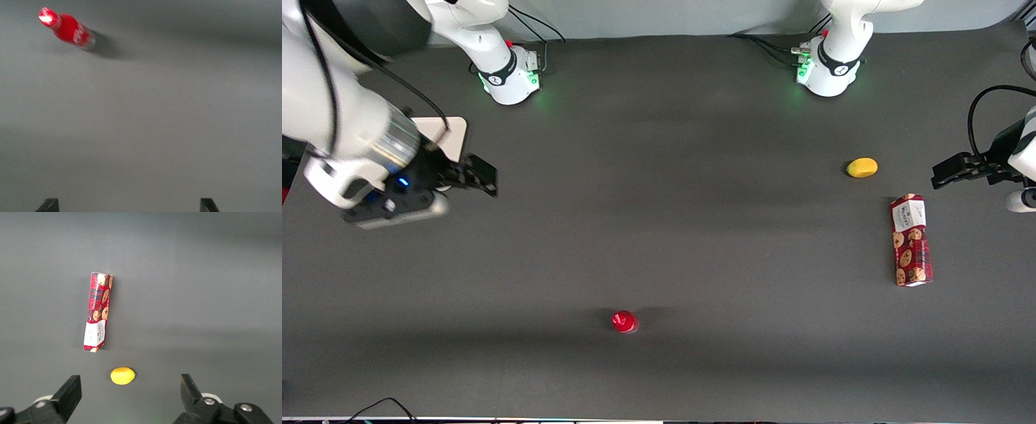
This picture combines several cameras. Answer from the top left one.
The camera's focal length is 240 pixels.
Input: Need the vertical delta between the gripper's pointing axis and the coke bottle seen at (68,28) in gripper coordinates.
(a) 189 millimetres up
(b) 189 millimetres down
Output: (a) 189 millimetres up
Input: How far should I advance the hand so its fingertips are level with the coke bottle seen at (68,28)?
(a) 158 millimetres
(b) 76 millimetres
(c) 328 millimetres
Output: (c) 328 millimetres
Input: Would you need to slide right to line up with the coke bottle seen at (68,28)?
(a) Yes
(b) No
Output: (b) No
